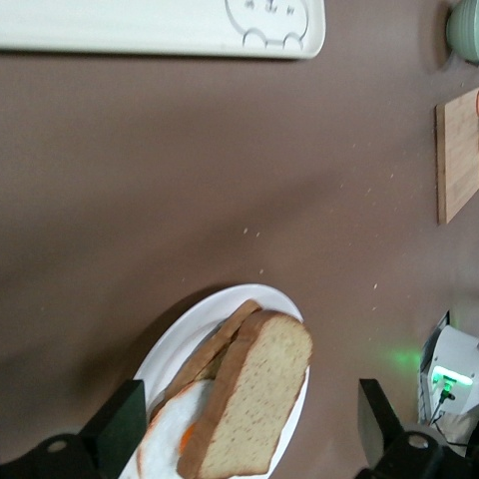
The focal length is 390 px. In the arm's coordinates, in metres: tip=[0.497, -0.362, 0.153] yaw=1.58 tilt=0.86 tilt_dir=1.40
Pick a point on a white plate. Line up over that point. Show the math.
White plate: pixel (170, 351)
Spot straight below the gripper: (89, 304)
Error right in the picture ≈ 0.047 m
Error up in the picture ≈ -0.049 m
Picture right, in the arm's axes = (cos(yaw), sin(yaw)) = (cos(1.58), sin(1.58)) = (-0.009, 1.000)
Picture up, in the arm's axes = (-sin(yaw), cos(yaw)) = (-1.000, -0.009)
Move = error right * picture right + error up * picture up = 0.047 * (-0.009, 1.000) + (-0.049) * (-1.000, -0.009) = (0.049, 0.047) m
Target = tip + move = (0.497, -0.362) + (0.049, 0.047) = (0.546, -0.315) m
Length of the move = sqrt(0.049^2 + 0.047^2) = 0.068 m
Lined up before the move (within 0.02 m)? 0.068 >= 0.02, so no
